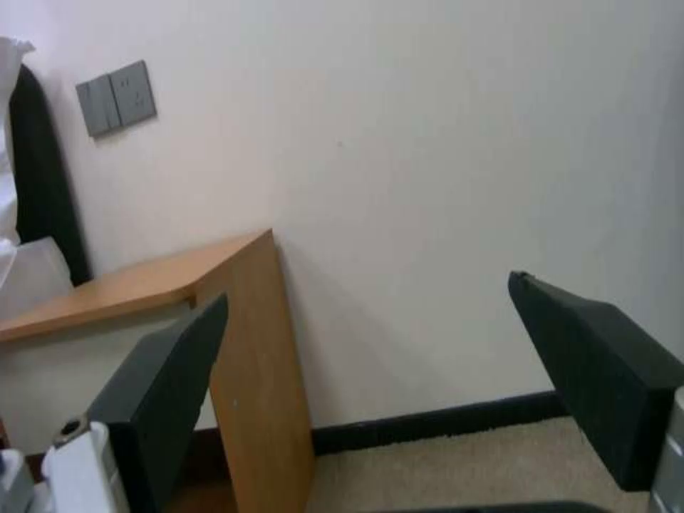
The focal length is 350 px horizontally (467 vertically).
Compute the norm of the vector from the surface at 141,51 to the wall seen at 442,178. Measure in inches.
about 26.8 inches
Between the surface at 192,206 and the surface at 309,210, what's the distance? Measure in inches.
about 10.8 inches
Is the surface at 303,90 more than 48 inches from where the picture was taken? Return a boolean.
false
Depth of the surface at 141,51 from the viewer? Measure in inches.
about 29.6 inches
